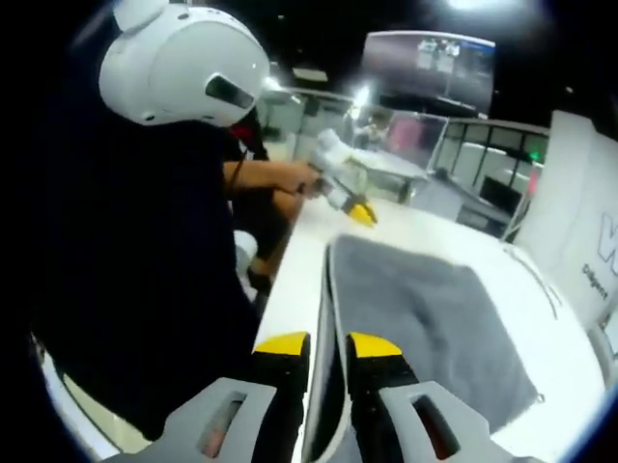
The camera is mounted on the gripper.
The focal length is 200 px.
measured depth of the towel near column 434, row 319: 237 mm
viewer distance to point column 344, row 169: 384 mm
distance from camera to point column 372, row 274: 297 mm
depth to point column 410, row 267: 330 mm
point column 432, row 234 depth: 548 mm
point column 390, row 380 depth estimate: 63 mm
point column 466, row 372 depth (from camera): 164 mm
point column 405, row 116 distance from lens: 737 mm
